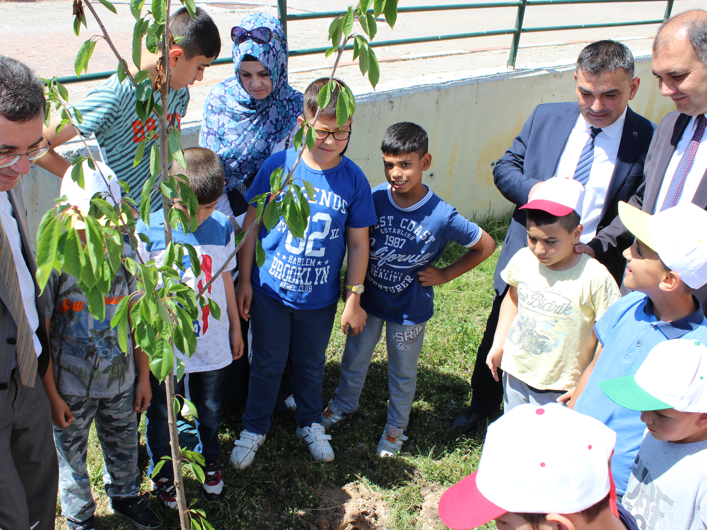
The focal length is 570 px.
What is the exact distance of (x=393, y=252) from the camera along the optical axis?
279 cm

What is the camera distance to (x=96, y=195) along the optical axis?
1219 mm

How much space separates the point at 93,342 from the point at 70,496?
0.69 metres

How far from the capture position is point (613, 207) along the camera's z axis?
283cm

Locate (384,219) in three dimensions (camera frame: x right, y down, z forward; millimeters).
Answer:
(149, -221, 2777)

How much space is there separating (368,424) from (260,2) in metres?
11.1

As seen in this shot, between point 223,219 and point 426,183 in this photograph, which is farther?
point 426,183

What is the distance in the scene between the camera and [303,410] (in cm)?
301

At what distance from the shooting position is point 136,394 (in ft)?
7.74

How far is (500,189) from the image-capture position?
3035mm

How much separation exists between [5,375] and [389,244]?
1.68m

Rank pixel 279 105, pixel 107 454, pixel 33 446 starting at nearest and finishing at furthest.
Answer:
pixel 33 446
pixel 107 454
pixel 279 105

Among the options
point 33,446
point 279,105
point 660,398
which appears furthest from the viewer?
point 279,105

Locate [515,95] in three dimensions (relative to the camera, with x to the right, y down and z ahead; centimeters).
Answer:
(152, -158, 540)

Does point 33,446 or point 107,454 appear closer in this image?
point 33,446

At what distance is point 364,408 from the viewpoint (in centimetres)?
334

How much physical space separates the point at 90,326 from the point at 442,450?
191 centimetres

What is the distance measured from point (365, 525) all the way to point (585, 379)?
1.18 m

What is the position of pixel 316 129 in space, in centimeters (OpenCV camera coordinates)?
(-14, -50, 211)

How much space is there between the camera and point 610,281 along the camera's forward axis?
2.40 metres

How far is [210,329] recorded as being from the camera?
2.48m

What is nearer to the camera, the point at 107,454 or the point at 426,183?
the point at 107,454

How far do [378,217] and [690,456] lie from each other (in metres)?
1.61
